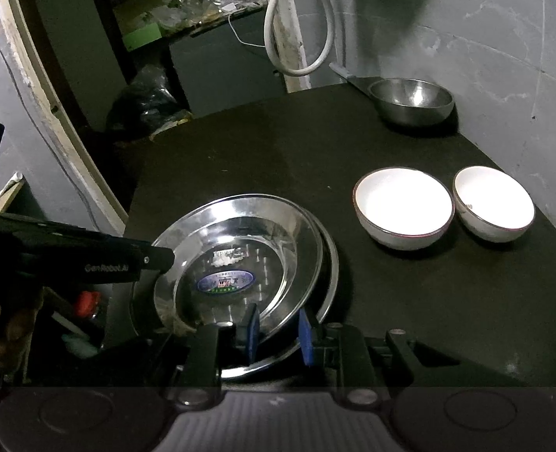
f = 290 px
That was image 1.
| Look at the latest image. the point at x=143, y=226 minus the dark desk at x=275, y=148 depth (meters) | -0.061 |
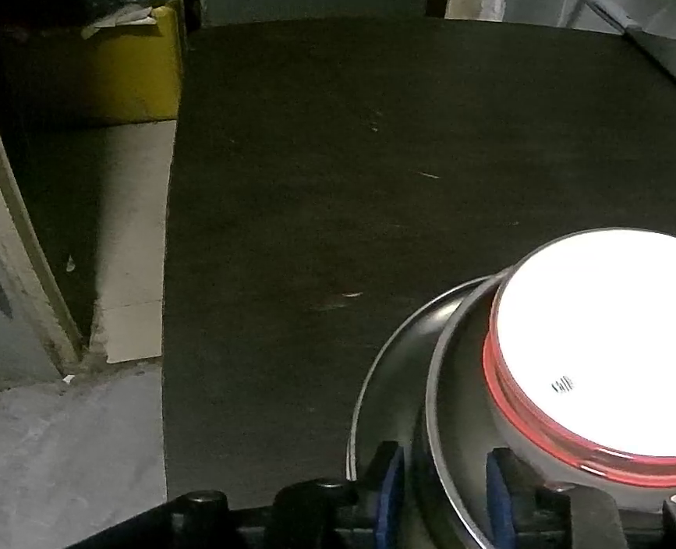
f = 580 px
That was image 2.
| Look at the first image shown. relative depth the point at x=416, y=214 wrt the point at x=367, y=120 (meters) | -0.183 |
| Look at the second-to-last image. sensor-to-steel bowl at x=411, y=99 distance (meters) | 0.384 |
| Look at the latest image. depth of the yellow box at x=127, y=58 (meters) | 1.527 |
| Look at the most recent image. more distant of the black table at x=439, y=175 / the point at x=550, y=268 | black table at x=439, y=175 |
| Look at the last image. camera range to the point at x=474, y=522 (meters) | 0.131 |
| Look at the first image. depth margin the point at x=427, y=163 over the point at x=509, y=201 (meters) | 0.100 |
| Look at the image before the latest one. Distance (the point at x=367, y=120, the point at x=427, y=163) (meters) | 0.136 |
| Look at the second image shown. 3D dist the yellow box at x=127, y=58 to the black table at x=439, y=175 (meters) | 1.491 |
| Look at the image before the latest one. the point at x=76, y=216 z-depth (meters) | 0.886 |
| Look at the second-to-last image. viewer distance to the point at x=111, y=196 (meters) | 0.941 |
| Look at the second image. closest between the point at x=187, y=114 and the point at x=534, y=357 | point at x=534, y=357 |
